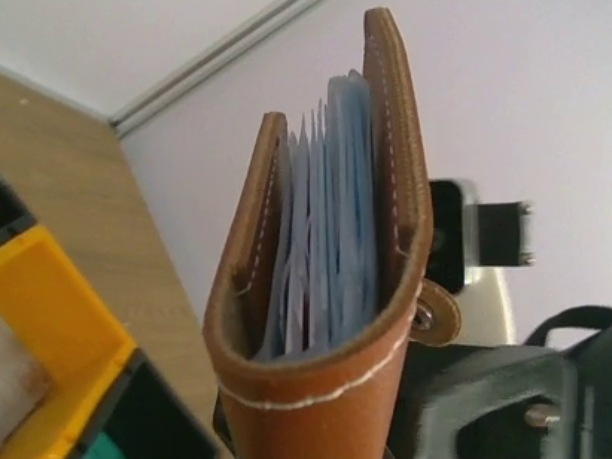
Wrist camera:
1. Where along the depth axis is pixel (517, 297), counting from the camera? Roughly is fine. Spell it out.
sixty-nine centimetres
2. Where along the depth axis is pixel (568, 160), counting from the camera? Roughly is fine. Spell it out.
seventy centimetres
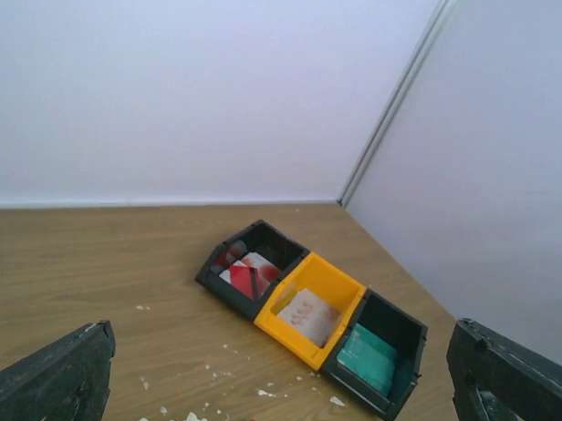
3. Where along the depth axis is pixel (454, 63), counting from the camera? Roughly is fine. Spell it out.
eighty-four centimetres
4. Where along the depth axis is pixel (57, 323), counting from the camera? Roughly is fine. Spell it out.
forty-seven centimetres
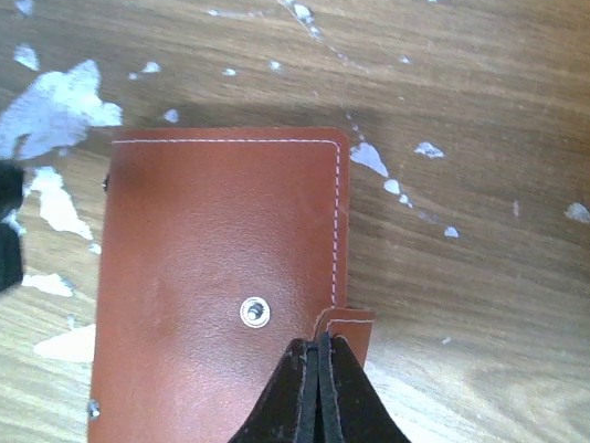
5. Where along the depth axis is pixel (523, 266), counting from the camera? Roughly is fine. Spell it out.
thirteen centimetres
6. Where along the depth axis is pixel (581, 182), counting from the camera? Roughly is fine. Spell it out.
thirteen centimetres
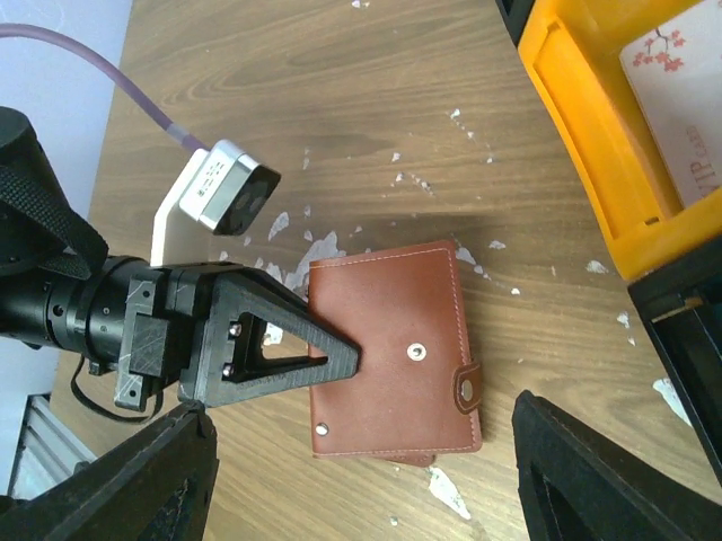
7. Where along the depth axis is pixel (290, 88), counting from the camera? Roughly is fine. Spell it out.
thirty-six centimetres
8. Where along the depth axis is pixel (619, 158), counting from the camera? Roughly is fine. Spell it out.
sixteen centimetres
